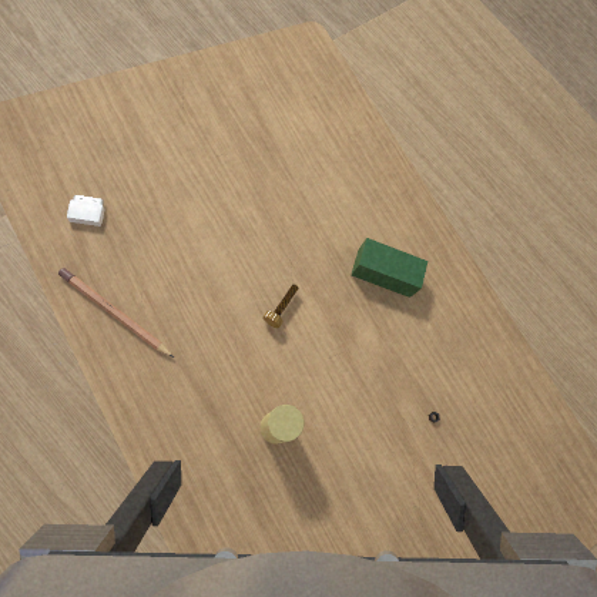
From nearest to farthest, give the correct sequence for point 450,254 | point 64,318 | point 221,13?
point 64,318 → point 450,254 → point 221,13

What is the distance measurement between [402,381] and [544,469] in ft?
0.581

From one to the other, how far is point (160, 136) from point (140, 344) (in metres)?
0.229

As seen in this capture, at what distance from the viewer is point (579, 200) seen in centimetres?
57.6

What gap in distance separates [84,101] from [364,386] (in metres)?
0.417

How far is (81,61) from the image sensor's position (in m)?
1.548

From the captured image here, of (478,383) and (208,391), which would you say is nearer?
(208,391)

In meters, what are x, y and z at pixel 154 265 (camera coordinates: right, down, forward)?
(-0.141, -0.030, 0.435)

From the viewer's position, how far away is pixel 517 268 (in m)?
0.521

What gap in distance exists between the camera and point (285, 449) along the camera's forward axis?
397mm

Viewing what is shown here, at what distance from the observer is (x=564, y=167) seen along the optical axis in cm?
59.1

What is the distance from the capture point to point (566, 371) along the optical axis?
485 millimetres

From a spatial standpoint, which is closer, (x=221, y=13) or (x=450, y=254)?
(x=450, y=254)

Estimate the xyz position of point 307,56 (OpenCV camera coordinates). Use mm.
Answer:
(11, -293, 565)

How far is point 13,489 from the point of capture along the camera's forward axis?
34.8cm

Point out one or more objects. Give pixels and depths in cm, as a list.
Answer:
- cylinder (282, 425): 34.5 cm
- block (389, 268): 45.2 cm
- plug (86, 210): 43.2 cm
- pencil (113, 311): 40.4 cm
- bolt (275, 315): 42.1 cm

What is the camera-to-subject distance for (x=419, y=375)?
448 mm

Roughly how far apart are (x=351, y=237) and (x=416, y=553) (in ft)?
1.068
